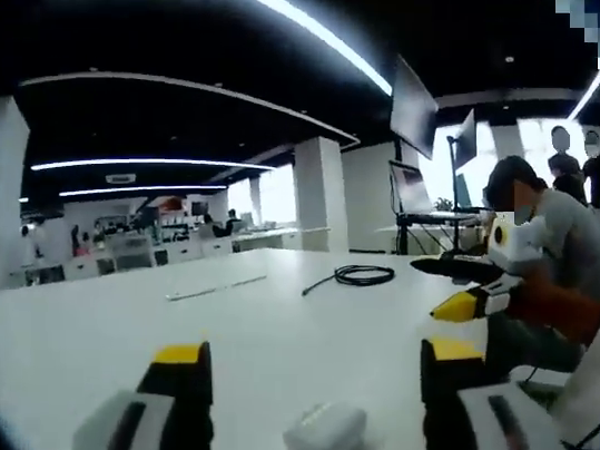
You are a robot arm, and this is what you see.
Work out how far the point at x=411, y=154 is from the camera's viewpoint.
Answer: 436 centimetres
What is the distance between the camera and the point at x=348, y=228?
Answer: 573 centimetres
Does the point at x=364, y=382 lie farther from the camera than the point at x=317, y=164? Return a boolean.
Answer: False
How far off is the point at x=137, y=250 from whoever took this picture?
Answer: 170 centimetres
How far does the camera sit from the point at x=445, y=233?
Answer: 180 centimetres
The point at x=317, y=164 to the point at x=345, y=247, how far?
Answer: 184 centimetres
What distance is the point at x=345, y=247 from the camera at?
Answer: 491 centimetres
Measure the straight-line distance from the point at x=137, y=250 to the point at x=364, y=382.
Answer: 214 centimetres
